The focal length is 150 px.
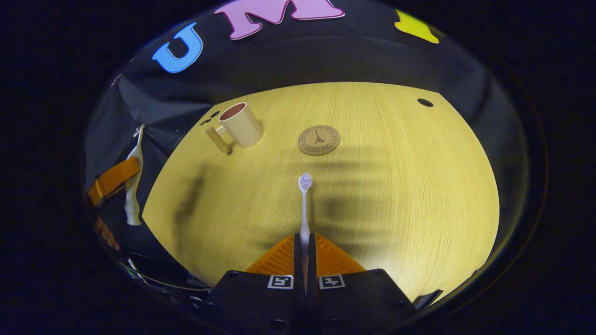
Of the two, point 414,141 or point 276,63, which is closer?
point 414,141

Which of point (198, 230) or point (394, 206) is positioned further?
point (198, 230)

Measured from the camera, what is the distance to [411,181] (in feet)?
0.65

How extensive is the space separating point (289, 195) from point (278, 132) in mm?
190

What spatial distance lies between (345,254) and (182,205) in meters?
0.40

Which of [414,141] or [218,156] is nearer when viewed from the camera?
[414,141]

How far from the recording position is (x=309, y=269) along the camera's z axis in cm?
8.2

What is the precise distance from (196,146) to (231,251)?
0.45m

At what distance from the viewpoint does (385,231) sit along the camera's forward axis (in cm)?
17.1

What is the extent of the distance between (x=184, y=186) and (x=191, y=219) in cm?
13.4

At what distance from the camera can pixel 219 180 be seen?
31.1 cm

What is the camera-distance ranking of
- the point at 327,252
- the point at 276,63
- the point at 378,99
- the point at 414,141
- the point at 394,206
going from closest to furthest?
the point at 327,252, the point at 394,206, the point at 414,141, the point at 378,99, the point at 276,63

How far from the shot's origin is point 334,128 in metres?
0.31

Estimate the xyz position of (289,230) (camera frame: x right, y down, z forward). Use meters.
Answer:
(-0.014, 0.100, 0.211)

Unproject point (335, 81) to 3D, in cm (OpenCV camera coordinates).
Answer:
(13.5, -38.7, 45.8)

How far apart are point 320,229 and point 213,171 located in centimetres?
29.4

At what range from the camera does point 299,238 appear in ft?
0.42

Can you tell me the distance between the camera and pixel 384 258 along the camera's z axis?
0.483ft

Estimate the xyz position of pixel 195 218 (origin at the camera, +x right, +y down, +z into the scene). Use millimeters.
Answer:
(-237, 121, 266)

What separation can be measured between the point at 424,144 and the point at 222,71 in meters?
0.74

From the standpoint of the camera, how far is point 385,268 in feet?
0.45

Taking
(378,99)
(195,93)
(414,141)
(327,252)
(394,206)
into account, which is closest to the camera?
(327,252)

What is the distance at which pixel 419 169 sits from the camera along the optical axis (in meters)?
0.20
